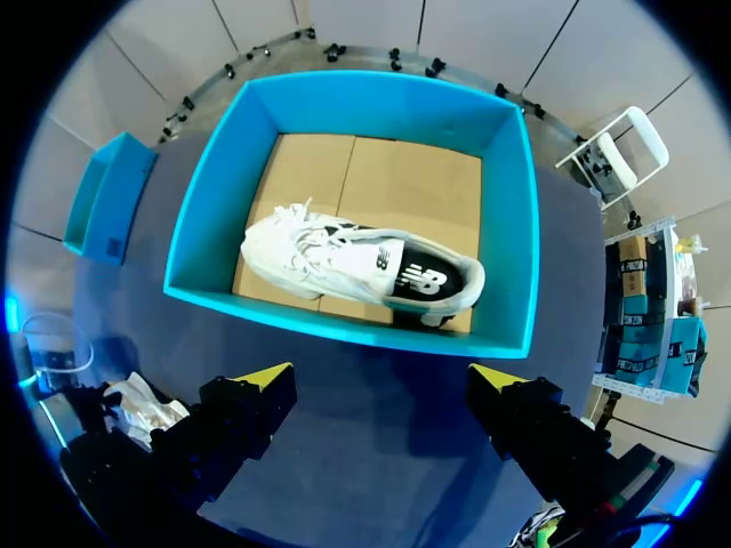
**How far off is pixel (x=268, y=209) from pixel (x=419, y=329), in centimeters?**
28.0

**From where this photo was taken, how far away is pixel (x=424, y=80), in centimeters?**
21.1

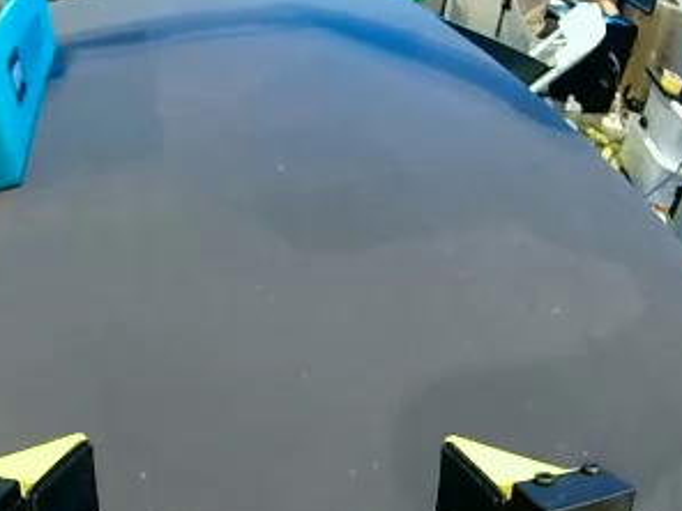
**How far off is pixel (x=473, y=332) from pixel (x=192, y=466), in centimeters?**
20.6

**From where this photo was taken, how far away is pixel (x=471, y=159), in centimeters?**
48.2

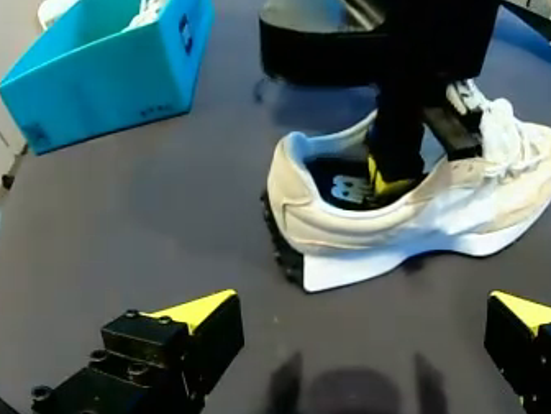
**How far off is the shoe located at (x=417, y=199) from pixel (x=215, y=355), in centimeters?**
16.1

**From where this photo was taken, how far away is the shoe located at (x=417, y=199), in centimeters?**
20.6

